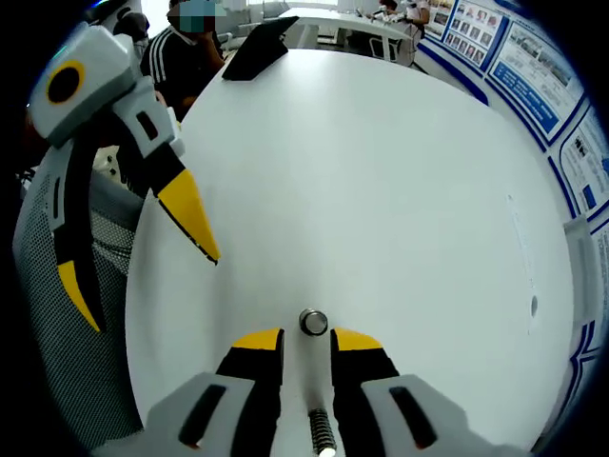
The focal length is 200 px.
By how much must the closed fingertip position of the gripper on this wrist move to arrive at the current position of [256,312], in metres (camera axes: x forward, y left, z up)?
(0.030, 0.047, -0.003)

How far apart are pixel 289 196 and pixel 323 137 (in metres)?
0.098

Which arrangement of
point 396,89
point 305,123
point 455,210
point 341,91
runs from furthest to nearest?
1. point 396,89
2. point 341,91
3. point 305,123
4. point 455,210

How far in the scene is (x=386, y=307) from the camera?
0.530ft

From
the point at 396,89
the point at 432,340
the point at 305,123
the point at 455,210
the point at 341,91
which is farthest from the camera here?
the point at 396,89

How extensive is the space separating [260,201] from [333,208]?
0.238ft

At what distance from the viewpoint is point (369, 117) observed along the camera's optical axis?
25.6 cm

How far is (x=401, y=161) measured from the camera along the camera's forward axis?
226 mm

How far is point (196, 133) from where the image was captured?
0.756 feet

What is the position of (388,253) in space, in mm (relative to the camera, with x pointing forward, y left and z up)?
(180, -77, -18)

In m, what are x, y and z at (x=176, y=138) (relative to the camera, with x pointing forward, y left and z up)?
(0.084, 0.072, 0.053)

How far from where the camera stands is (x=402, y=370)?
139 mm

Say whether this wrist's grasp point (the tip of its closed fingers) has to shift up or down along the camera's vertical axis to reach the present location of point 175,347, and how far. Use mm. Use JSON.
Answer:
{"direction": "down", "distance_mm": 43}

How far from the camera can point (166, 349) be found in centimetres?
13.3

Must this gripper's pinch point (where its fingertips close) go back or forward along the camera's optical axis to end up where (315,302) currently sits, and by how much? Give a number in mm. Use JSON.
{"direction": "forward", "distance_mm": 36}

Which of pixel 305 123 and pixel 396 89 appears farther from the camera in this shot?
pixel 396 89

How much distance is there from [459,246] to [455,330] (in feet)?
0.321

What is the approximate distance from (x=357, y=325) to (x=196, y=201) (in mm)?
151

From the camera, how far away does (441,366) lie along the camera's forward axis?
13.9cm

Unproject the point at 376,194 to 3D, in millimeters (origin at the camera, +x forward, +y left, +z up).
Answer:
(204, -74, 43)

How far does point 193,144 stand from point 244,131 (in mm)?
73

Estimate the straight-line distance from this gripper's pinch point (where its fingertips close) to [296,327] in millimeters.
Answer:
33

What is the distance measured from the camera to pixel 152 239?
0.172 meters

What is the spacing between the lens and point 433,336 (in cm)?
15.1

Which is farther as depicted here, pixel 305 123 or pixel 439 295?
pixel 305 123

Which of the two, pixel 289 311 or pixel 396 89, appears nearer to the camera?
pixel 289 311

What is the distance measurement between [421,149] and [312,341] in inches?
11.11
